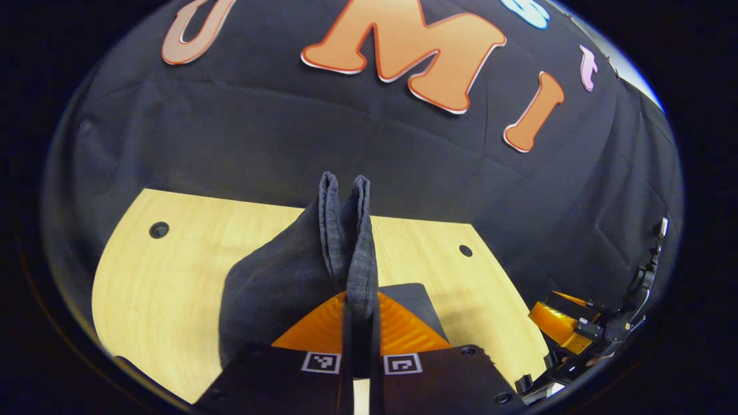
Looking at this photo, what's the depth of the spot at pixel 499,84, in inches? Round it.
15 in
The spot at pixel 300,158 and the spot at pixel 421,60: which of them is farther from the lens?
the spot at pixel 300,158
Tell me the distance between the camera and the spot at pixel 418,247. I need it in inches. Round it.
26 in
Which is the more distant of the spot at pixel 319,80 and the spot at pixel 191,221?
the spot at pixel 191,221
